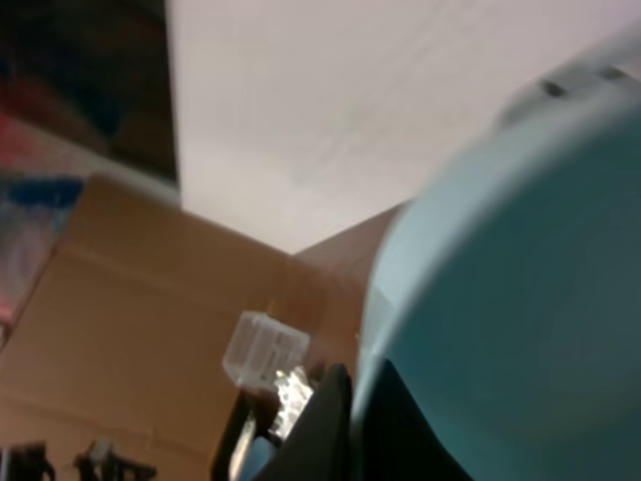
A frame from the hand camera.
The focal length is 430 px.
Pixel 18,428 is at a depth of 1124 mm.
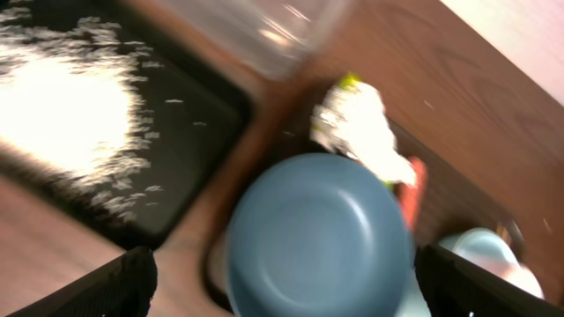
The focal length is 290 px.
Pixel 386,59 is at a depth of 433 mm.
